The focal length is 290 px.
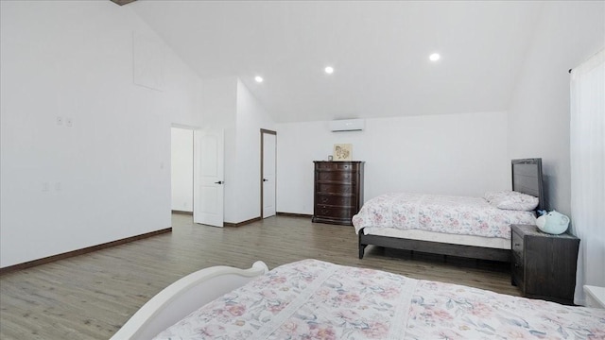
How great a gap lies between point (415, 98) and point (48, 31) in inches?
224

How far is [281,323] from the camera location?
1.11 m

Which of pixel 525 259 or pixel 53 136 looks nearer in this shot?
pixel 525 259

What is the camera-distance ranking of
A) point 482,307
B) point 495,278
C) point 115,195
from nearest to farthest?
1. point 482,307
2. point 495,278
3. point 115,195

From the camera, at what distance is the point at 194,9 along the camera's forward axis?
4570 mm

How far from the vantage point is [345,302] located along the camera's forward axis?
1293 millimetres

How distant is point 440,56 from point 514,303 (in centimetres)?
418

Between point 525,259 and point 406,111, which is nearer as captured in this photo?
point 525,259

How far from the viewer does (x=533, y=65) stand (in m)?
3.94

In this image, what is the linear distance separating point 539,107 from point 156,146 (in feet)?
19.1

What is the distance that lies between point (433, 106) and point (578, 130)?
311cm

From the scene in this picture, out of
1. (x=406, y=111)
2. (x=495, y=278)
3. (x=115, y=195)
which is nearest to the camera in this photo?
(x=495, y=278)

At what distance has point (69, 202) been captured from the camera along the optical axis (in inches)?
157

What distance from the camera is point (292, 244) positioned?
4.61m

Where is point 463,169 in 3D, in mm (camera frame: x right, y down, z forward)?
(3081, -9, 5574)

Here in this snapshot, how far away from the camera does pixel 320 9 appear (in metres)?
4.17

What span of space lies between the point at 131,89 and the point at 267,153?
307 centimetres

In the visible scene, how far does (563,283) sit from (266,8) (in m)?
4.75

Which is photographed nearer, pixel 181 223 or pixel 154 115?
pixel 154 115

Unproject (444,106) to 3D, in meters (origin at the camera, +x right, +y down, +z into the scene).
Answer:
(2.69, -1.21, 5.52)

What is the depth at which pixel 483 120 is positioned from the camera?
544 centimetres

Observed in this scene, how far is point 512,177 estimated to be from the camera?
14.3 ft

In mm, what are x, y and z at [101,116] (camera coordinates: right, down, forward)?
(-2997, -797, 4352)
